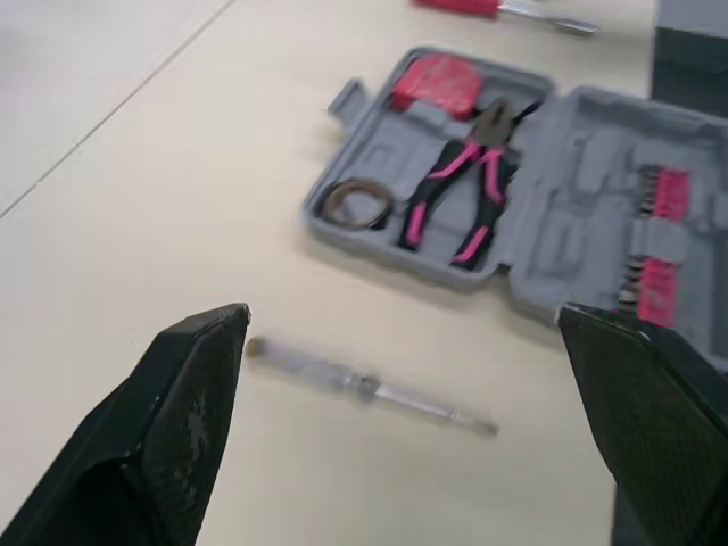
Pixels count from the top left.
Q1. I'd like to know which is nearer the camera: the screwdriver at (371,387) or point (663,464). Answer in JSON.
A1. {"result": "point (663,464)"}

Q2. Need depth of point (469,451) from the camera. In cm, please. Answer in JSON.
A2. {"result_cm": 21.4}

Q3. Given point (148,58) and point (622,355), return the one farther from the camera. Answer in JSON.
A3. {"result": "point (148,58)"}

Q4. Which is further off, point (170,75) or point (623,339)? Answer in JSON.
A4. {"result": "point (170,75)"}

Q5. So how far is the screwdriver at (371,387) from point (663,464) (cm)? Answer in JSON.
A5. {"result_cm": 16.9}

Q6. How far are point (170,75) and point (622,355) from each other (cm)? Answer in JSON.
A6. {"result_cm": 41.4}

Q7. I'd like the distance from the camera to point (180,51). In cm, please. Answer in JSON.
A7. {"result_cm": 39.7}

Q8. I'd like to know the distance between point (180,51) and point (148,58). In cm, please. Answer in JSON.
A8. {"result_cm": 2.9}

